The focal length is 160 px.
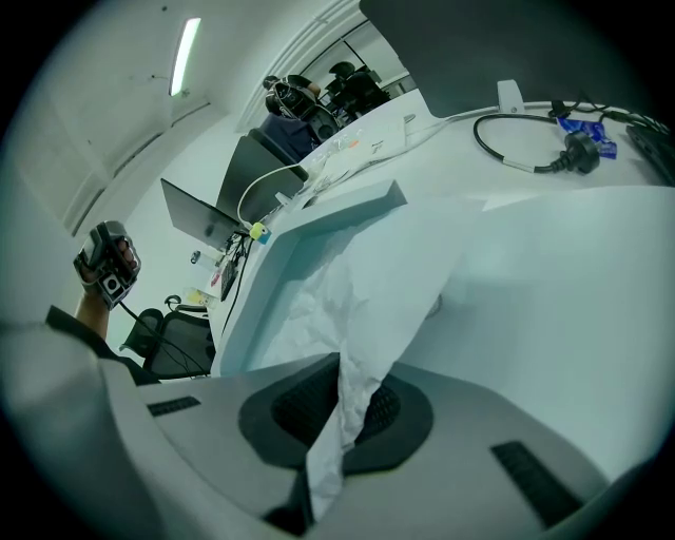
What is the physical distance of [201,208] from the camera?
0.48m

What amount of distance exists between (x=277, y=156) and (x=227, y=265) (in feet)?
2.54

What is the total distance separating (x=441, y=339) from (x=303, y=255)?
23.5 centimetres

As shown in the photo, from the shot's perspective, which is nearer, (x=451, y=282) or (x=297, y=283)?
(x=451, y=282)

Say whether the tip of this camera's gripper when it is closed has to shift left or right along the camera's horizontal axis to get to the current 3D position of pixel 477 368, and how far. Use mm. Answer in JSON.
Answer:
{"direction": "right", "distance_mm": 94}

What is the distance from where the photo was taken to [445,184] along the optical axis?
0.15 meters

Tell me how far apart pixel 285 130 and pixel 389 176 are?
1.21 metres

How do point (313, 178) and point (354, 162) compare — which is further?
point (313, 178)

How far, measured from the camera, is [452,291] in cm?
10.7

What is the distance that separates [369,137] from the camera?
0.35 metres

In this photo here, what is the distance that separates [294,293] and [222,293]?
59.5cm

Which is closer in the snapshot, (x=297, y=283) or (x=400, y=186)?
(x=400, y=186)

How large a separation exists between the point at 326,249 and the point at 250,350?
0.22m

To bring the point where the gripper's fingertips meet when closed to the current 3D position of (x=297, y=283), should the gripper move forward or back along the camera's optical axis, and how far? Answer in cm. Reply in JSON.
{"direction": "forward", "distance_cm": 13.9}

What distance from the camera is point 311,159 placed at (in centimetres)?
76.0

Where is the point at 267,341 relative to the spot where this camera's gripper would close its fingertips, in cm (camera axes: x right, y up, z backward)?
(-11.1, -5.6, -12.4)

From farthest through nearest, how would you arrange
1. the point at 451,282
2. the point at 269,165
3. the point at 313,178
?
the point at 313,178
the point at 269,165
the point at 451,282

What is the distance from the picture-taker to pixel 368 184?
25.5 centimetres

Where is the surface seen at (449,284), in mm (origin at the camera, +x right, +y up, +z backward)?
(85, -9, -111)

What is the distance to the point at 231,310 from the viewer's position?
38.7 centimetres

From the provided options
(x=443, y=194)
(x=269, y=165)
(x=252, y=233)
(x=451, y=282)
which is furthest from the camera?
(x=269, y=165)

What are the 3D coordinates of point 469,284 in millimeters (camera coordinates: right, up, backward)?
(96, -8, -100)

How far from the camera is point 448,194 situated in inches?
5.71

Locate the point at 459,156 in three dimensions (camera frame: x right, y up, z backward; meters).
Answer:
(0.156, 0.154, -0.154)

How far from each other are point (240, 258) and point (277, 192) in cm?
39.0

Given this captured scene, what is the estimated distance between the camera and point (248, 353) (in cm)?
23.7

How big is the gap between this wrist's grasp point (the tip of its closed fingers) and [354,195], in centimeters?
13.6
